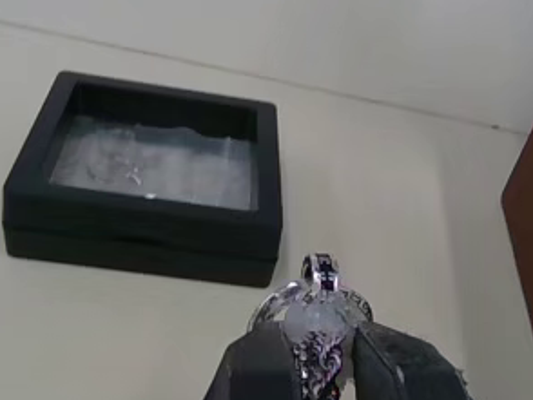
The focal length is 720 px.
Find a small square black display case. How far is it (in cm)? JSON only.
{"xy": [60, 223], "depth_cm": 17.2}
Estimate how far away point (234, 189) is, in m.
0.203
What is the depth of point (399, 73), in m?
0.309
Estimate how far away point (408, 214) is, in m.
0.224
